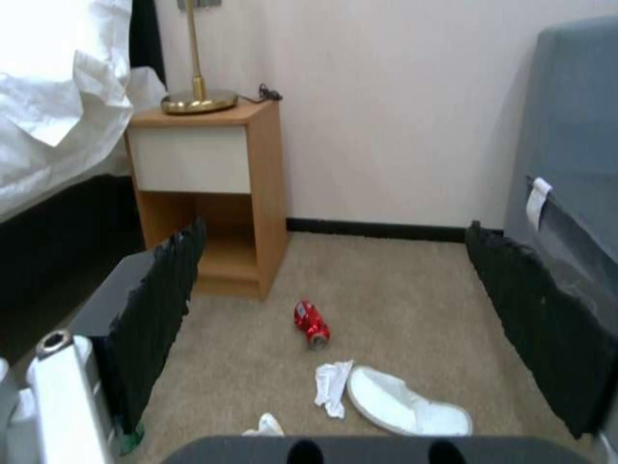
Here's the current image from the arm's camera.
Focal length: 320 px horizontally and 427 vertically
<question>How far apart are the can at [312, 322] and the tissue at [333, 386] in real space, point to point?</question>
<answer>15.8 centimeters</answer>
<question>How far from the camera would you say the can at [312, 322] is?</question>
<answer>86.9 centimeters</answer>
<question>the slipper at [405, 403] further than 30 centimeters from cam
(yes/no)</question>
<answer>yes</answer>
